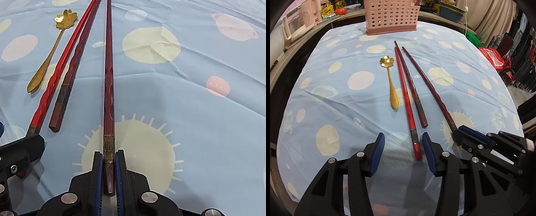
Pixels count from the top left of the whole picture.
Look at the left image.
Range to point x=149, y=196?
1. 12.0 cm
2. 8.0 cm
2
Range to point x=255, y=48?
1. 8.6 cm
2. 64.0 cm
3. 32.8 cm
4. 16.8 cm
4
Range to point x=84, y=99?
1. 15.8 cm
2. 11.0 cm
1
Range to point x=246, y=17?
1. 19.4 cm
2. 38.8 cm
1
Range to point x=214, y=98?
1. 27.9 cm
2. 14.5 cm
2
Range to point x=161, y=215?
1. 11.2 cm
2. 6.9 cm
2
